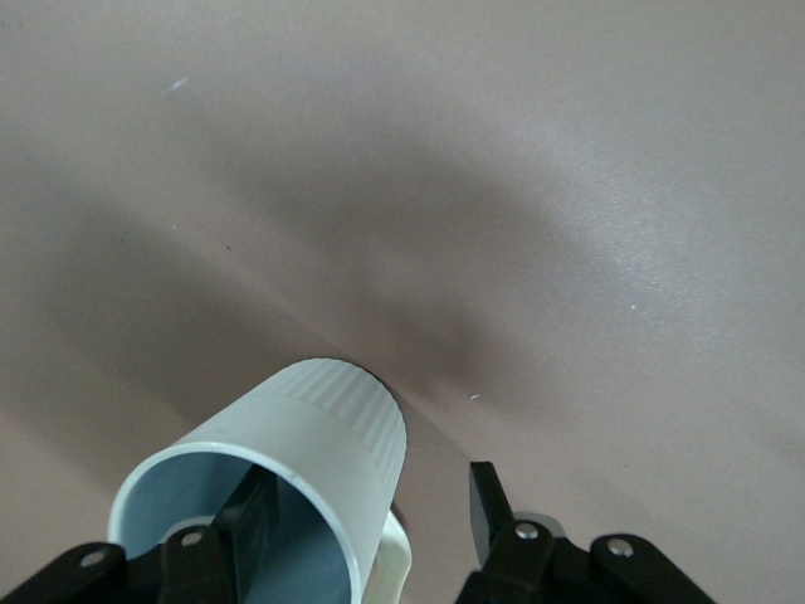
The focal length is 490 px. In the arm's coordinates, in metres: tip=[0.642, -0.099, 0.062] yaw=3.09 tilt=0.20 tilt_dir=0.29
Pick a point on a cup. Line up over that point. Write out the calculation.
Cup: at (320, 424)
Going straight down, the gripper lands at: (373, 481)
Offset right in the image ≈ -0.018 m
Offset up in the image ≈ 0.020 m
Image right, in the arm's axes = (cos(yaw), sin(yaw)) = (cos(3.09), sin(3.09)) = (-0.999, 0.052)
Image up, in the arm's axes = (-sin(yaw), cos(yaw)) = (-0.052, -0.999)
Move = offset right × image right + offset up × image up = -0.018 × (-0.999, 0.052) + 0.020 × (-0.052, -0.999) = (0.017, -0.021) m
Goal = tip + move = (0.642, -0.099) + (0.017, -0.021) = (0.659, -0.120) m
Distance to move = √(0.017² + (-0.021)²) = 0.027 m
Already lined up (within 0.02 m)? 0.027 ≥ 0.02, so no
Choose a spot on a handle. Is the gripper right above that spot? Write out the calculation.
Handle: at (393, 560)
Going straight down, the gripper lands at: (373, 481)
Offset right in the image ≈ -0.007 m (measured parallel to the ground, though from here the point appears right of the landing spot)
Offset up in the image ≈ -0.077 m
Image right, in the arm's axes = (cos(yaw), sin(yaw)) = (cos(3.09), sin(3.09)) = (-0.999, 0.052)
Image up, in the arm's axes = (-sin(yaw), cos(yaw)) = (-0.052, -0.999)
Move = offset right × image right + offset up × image up = -0.007 × (-0.999, 0.052) + (-0.077) × (-0.052, -0.999) = (0.011, 0.077) m
Goal = tip + move = (0.642, -0.099) + (0.011, 0.077) = (0.653, -0.022) m
Distance to move = √(0.011² + 0.077²) = 0.078 m
Lined up (within 0.02 m)? 0.078 ≥ 0.02, so no
